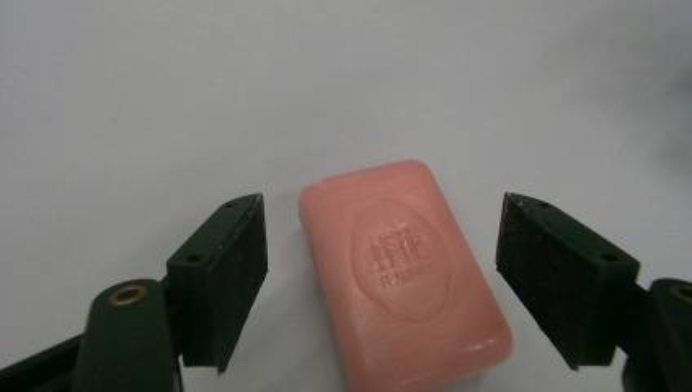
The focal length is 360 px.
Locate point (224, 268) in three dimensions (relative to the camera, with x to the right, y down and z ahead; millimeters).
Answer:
(-25, 15, 72)

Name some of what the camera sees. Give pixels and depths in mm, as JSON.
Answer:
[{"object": "pink soap bar", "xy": [403, 278], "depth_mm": 114}]

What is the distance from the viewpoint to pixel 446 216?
127 millimetres

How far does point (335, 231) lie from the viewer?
0.12 m

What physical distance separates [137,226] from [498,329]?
0.469ft

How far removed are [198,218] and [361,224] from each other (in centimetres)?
7.4

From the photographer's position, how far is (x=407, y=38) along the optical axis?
0.721 ft

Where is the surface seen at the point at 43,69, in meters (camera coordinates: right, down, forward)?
(-0.165, -0.069, 0.191)

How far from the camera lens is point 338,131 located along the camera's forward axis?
17.9 centimetres

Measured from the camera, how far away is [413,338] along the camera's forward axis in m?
0.11

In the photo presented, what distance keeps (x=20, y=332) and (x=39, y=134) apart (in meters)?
0.10

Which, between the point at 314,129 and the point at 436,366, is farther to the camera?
the point at 314,129

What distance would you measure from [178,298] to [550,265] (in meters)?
0.08

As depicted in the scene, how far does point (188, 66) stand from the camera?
0.649 ft

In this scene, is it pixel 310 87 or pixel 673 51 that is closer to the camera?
pixel 310 87

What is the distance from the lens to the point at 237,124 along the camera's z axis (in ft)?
0.58

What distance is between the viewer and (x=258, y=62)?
0.20 m
